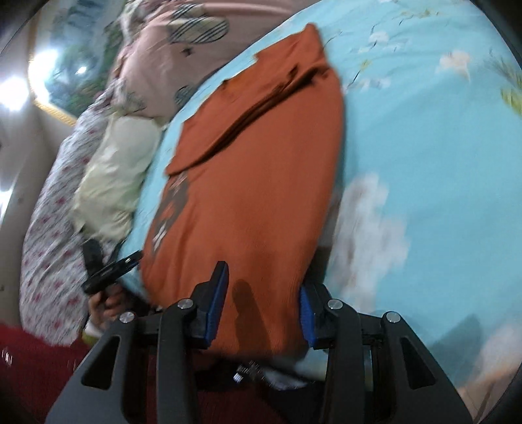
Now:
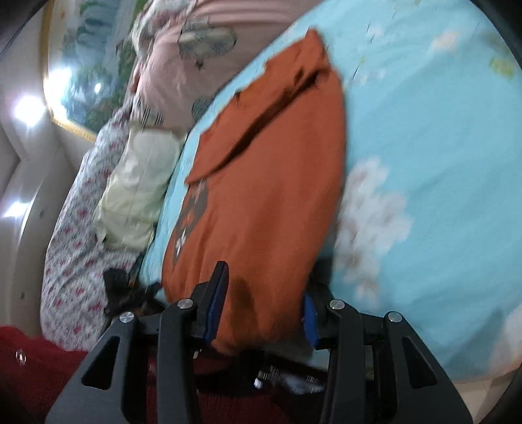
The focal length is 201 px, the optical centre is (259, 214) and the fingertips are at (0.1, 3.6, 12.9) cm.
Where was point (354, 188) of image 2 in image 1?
[351, 203]
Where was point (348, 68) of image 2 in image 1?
[348, 69]
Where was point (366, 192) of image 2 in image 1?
[365, 211]
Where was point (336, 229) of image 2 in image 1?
[332, 243]
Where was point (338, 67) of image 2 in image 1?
[337, 66]
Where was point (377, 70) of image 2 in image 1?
[381, 79]
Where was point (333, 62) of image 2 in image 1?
[331, 61]
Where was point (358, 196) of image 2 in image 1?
[356, 213]
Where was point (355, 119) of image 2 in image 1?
[355, 128]
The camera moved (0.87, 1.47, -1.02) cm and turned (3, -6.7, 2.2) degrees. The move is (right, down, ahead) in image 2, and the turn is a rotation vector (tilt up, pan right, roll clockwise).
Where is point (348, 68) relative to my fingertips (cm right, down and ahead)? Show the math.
In image 1: (348, 69)
Lens distortion: too large to triangulate
Depth by eye ≈ 16.3 cm
Right of the camera ≈ 9.9 cm
Down from the camera ≈ -16.4 cm
Offset = (right, down, depth) − fingertips = (9.9, -16.4, 16.3) − (0.1, 3.6, 12.9) = (9.8, -20.0, 3.4) cm
If I closed now, would that point be between the fingertips? no
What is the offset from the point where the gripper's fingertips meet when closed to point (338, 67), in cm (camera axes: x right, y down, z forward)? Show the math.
In image 1: (337, 66)
Lens distortion: too large to triangulate
Depth by eye ≈ 18.1 cm
Right of the camera ≈ 9.6 cm
Down from the camera ≈ -18.0 cm
Offset = (right, down, depth) − fingertips = (9.6, -18.0, 18.1) − (0.1, 3.6, 12.9) = (9.5, -21.6, 5.2) cm
If I closed now, would that point be between the fingertips? no
